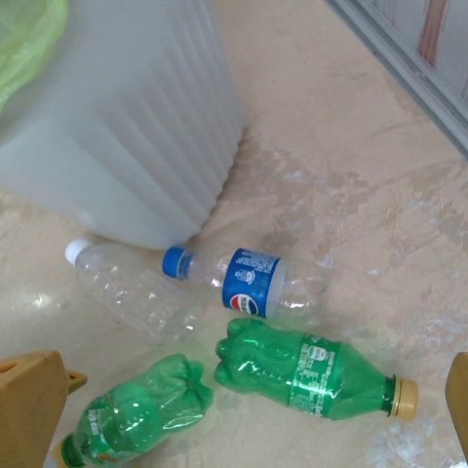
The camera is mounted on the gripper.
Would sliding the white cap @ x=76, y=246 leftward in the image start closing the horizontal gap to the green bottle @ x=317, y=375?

No

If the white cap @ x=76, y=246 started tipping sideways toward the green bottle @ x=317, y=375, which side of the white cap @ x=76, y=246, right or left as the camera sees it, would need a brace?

Right

